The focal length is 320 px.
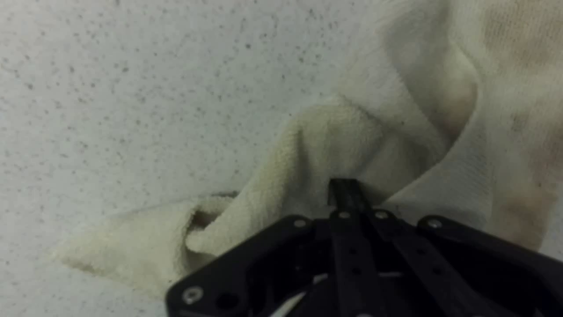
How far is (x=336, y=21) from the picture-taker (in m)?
0.139

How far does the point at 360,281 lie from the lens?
8.4 centimetres

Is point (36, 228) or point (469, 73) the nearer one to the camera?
point (469, 73)

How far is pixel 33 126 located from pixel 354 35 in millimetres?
152

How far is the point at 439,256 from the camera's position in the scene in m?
0.095

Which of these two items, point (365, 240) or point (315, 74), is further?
point (315, 74)

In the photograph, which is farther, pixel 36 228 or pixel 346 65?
pixel 36 228

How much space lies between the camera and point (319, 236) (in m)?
0.123

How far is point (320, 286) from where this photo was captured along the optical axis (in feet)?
0.302

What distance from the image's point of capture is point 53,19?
13.2 cm

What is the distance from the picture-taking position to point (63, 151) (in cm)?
15.4

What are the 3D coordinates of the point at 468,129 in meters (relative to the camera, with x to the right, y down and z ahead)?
(0.083, -0.013, 0.145)

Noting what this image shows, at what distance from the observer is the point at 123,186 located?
0.162 metres

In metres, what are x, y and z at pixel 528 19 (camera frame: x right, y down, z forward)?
(0.102, -0.058, 0.134)

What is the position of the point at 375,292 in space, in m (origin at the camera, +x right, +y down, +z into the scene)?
(0.022, 0.032, 0.078)

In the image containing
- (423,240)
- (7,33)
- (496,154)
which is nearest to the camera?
(423,240)

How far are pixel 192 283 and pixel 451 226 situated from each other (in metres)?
0.092

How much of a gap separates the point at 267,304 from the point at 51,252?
137mm

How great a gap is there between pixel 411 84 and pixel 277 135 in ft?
0.215

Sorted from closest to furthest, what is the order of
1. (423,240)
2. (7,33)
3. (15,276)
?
1. (423,240)
2. (7,33)
3. (15,276)

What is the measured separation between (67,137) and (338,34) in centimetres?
13.3

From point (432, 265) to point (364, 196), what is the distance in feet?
0.236

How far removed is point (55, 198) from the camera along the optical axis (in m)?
0.162
